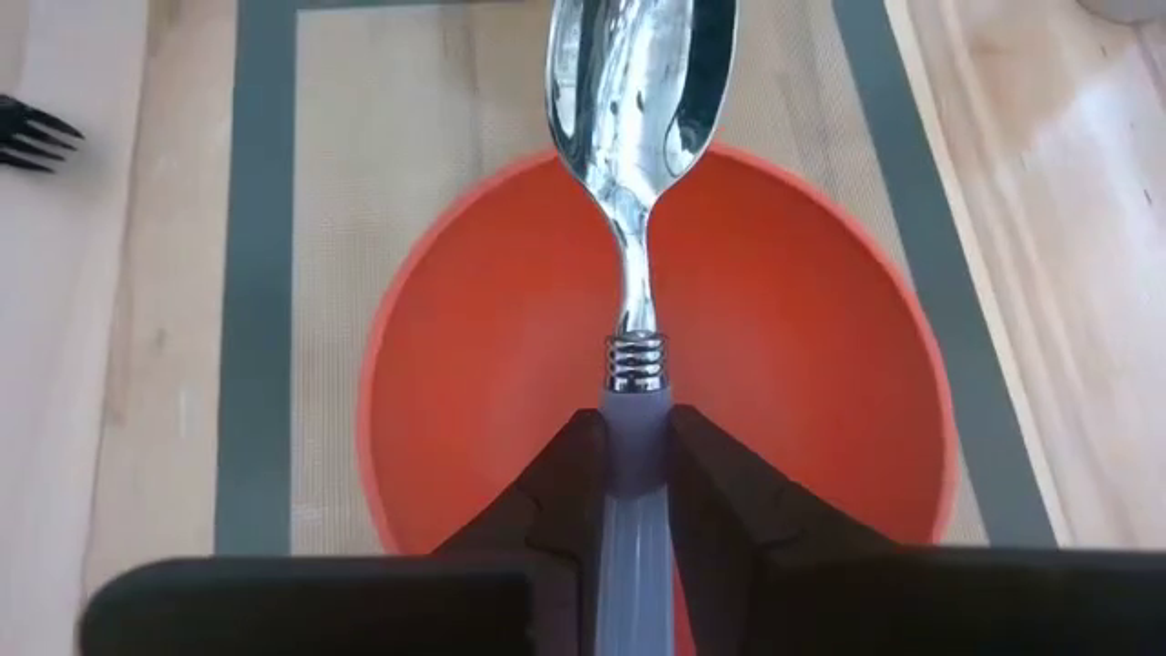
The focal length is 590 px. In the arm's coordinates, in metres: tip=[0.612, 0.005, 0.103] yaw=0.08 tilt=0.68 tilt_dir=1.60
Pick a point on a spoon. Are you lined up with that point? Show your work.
Spoon: at (636, 110)
Where the gripper would land, going straight down: (636, 431)
Offset right in the picture ≈ -0.003 m
Offset up in the picture ≈ 0.051 m
Picture right, in the arm's axes = (cos(yaw), sin(yaw)) = (cos(0.08), sin(0.08)) = (0.997, 0.080)
Picture up, in the arm's axes = (-sin(yaw), cos(yaw)) = (-0.080, 0.997)
Move = offset right · picture right + offset up · picture up = -0.003 · (0.997, 0.080) + 0.051 · (-0.080, 0.997) = (-0.007, 0.051) m
New position = tip + move = (0.612, 0.005) + (-0.007, 0.051) = (0.605, 0.056) m
Length of the move = √((-0.007)² + 0.051²) = 0.051 m
Lined up (within 0.02 m)? 0.051 ≥ 0.02, so no
